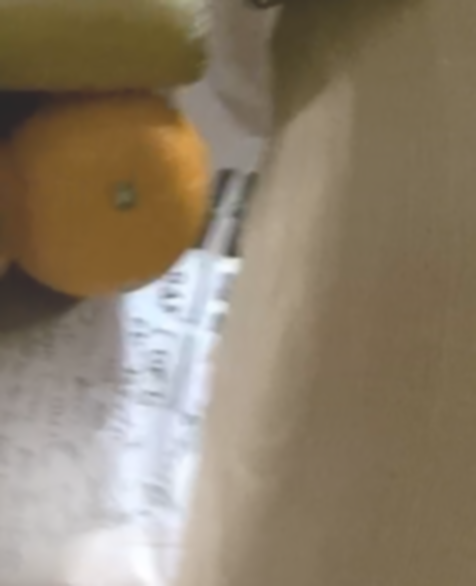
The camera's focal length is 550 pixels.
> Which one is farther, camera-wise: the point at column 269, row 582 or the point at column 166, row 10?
The point at column 269, row 582
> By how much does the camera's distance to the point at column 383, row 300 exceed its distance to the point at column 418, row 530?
4.0 centimetres
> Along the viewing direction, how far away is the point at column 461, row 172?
21.2 centimetres
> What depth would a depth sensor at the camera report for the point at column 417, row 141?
22.9 centimetres
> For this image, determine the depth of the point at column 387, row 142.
23.6 centimetres
